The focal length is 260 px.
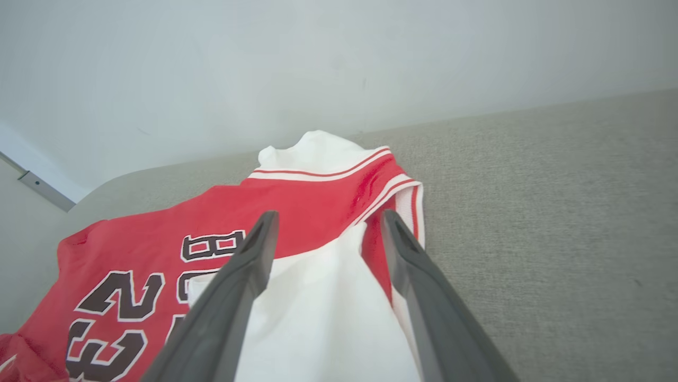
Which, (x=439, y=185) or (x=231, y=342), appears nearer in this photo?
(x=231, y=342)

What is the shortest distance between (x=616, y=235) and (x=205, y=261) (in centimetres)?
25.4

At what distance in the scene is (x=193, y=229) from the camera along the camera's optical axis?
22.0 cm

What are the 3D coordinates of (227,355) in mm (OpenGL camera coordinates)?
(-26, -40, -61)

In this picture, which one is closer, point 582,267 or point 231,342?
point 231,342

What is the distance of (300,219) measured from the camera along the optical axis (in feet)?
0.634

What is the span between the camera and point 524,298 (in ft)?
0.402

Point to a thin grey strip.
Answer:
[37, 183]

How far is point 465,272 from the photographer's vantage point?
0.459 ft

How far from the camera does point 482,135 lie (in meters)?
0.217

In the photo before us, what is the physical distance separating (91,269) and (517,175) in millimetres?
342

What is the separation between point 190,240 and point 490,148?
250 mm

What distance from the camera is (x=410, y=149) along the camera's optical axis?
0.231 metres

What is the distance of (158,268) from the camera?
0.202m

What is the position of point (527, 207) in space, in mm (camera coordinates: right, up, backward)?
(114, -11, -155)

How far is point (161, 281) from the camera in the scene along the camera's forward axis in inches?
7.57

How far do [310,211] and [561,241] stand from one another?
6.02 inches
